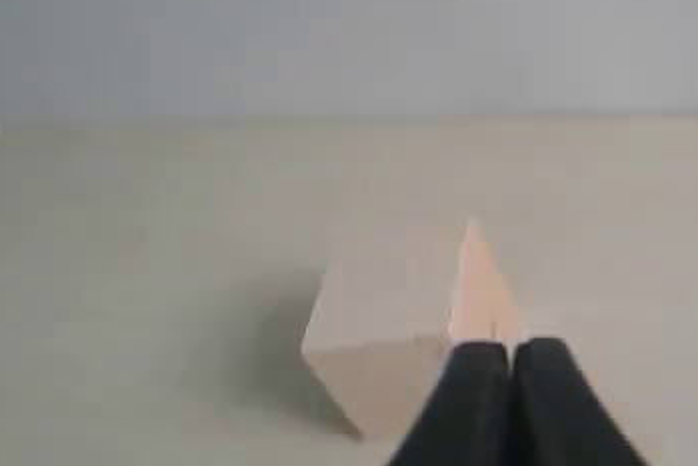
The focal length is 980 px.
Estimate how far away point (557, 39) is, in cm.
65.1
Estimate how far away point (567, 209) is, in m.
0.657
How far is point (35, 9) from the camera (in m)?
0.802
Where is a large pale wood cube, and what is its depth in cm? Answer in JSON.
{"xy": [407, 293], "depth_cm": 51.0}
